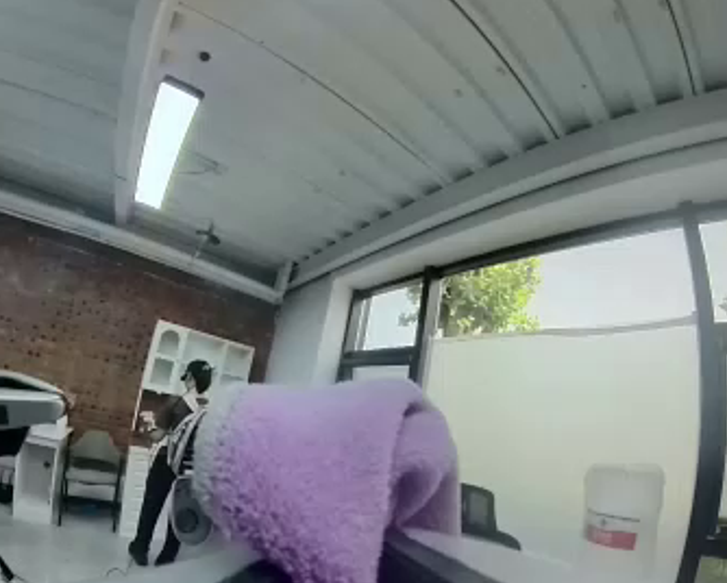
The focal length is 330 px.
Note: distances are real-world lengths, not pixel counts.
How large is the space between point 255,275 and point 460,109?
116.81 inches

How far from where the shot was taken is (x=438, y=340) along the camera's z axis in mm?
2363

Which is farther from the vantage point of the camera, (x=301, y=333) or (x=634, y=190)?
(x=301, y=333)

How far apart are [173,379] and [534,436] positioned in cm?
307.1

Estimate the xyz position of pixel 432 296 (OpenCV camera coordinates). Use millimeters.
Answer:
(523, 33, 2512)

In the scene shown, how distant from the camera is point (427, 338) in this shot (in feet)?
7.83

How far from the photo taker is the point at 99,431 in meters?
2.42

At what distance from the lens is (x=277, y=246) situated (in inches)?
133.59

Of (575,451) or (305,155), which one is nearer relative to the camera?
(575,451)

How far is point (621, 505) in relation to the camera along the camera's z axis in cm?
72.0

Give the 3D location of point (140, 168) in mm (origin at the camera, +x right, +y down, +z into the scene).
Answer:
(-1358, -824, 1826)

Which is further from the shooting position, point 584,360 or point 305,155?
point 305,155

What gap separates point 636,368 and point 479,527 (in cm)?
108.7

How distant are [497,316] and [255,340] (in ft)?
9.08

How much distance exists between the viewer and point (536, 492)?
1.39 meters

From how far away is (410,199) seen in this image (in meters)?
2.42

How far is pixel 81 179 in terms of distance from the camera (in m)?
2.46

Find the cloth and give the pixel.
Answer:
(323,470)
